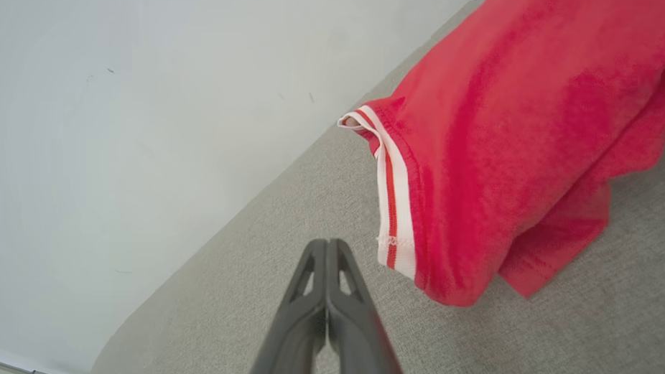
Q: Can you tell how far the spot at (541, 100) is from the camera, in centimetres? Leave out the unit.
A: 12.4
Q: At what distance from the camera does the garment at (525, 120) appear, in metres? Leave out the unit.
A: 0.127
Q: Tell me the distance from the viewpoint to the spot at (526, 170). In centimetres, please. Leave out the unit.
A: 12.3
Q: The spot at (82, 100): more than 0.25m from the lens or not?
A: Yes.
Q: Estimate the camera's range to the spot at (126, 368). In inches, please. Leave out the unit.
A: 16.4
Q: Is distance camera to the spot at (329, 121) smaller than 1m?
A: Yes.
